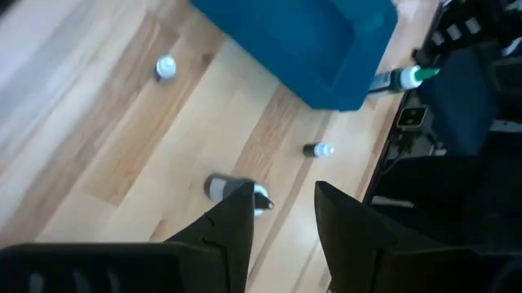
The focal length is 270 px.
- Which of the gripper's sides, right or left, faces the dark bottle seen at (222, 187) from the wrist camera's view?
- Left
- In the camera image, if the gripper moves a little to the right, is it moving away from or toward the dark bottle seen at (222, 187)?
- Away from
